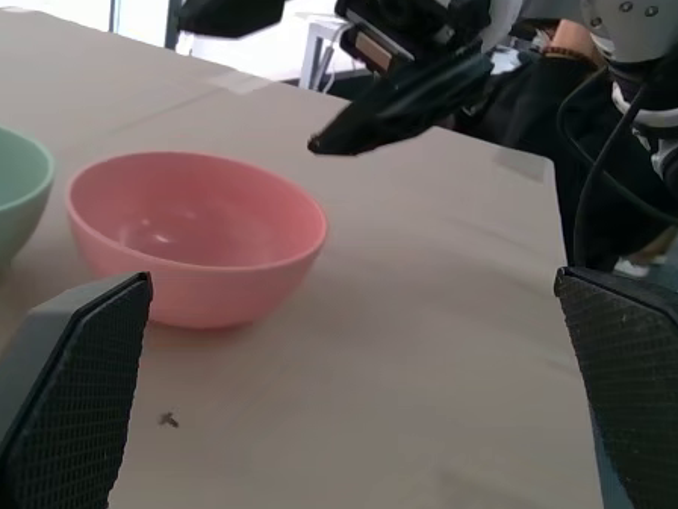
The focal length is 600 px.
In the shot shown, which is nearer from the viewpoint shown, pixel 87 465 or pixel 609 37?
pixel 87 465

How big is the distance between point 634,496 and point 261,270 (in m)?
0.20

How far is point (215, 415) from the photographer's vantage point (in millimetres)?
260

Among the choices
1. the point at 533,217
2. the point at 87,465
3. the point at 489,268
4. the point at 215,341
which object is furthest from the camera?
the point at 533,217

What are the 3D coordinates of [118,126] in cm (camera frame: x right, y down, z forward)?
(-20.0, -11.7, 52.9)

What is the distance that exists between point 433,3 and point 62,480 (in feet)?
0.72

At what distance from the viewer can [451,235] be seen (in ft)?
1.61

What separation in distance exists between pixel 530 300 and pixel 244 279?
23.5cm

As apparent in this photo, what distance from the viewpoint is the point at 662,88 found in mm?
327

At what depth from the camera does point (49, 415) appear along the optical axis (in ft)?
0.21

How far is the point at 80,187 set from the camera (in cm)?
30.3

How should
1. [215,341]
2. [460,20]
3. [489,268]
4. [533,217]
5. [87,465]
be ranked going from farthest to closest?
1. [533,217]
2. [489,268]
3. [215,341]
4. [460,20]
5. [87,465]

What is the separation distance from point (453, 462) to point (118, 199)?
0.742 ft

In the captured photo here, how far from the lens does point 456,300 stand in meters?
0.40

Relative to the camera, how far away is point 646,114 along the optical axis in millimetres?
345

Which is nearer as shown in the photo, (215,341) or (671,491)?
(671,491)

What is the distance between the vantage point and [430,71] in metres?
0.25

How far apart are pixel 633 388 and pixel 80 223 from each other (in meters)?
0.24

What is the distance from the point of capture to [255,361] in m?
0.30

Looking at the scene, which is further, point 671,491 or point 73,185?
point 73,185

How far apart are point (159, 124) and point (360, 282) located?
0.29 metres

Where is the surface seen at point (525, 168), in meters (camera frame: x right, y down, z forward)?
(0.215, -0.100, 0.705)

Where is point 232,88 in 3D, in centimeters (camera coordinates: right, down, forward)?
(-13.1, -20.4, 72.3)
